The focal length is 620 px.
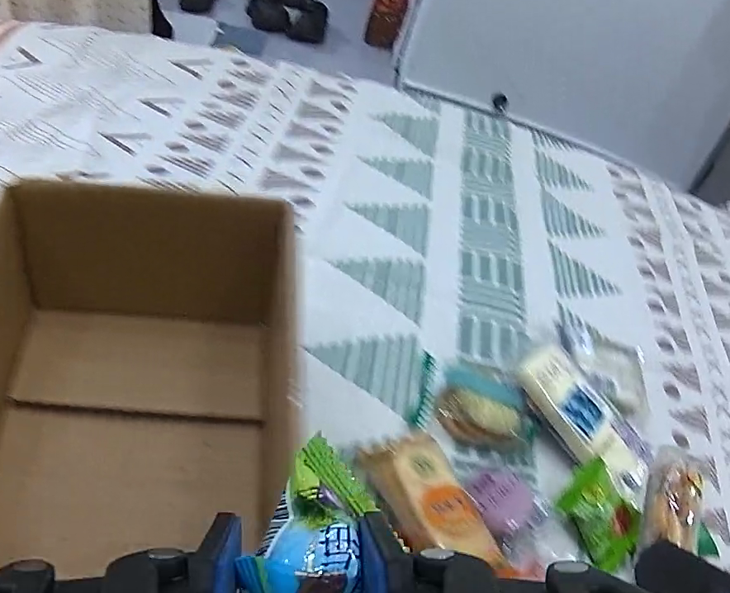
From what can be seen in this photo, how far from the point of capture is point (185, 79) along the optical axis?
1.937ft

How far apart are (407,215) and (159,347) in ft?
0.815

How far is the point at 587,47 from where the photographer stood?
1.464 m

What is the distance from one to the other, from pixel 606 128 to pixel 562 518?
5.008 ft

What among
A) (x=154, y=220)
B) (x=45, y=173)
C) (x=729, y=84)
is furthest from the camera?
(x=729, y=84)

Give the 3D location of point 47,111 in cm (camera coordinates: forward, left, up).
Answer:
(50.0, 28.7, 18.1)

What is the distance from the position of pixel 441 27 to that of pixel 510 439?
1.437 meters

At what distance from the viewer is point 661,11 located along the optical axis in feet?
4.390

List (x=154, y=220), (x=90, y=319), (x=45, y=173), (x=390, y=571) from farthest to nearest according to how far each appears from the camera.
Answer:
(x=45, y=173) > (x=90, y=319) > (x=154, y=220) > (x=390, y=571)

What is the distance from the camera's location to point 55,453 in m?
0.270

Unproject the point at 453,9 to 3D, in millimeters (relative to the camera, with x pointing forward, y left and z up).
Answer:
(1489, -245, 760)

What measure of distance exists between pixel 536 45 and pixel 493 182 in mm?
1136

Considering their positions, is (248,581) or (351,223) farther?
(351,223)

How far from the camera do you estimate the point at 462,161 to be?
1.931 ft

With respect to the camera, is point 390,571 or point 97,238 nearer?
point 390,571

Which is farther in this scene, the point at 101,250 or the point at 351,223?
the point at 351,223

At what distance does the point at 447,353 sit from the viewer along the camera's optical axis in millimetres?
396

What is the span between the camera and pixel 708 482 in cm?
38.0

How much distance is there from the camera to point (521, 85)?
5.195ft

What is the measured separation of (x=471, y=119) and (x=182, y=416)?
48.4cm

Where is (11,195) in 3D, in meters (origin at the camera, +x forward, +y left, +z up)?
(0.269, 0.174, 0.056)

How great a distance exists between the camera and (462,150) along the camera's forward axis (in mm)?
604

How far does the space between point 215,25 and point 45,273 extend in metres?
1.675
